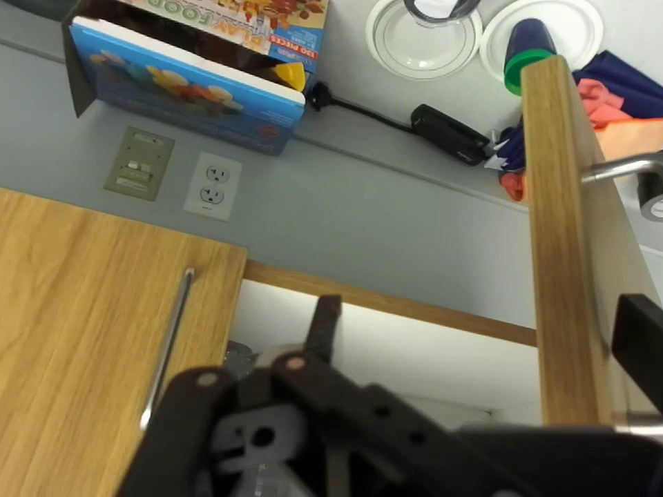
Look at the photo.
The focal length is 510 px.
> Tell me the distance between the camera and the surface at x=88, y=420.
32.4cm
> How much larger is the depth of the surface at x=61, y=110 than that of the handle located at x=170, y=337?
47.1cm
> is the camera less than 200cm away from the surface at x=309, y=235
Yes
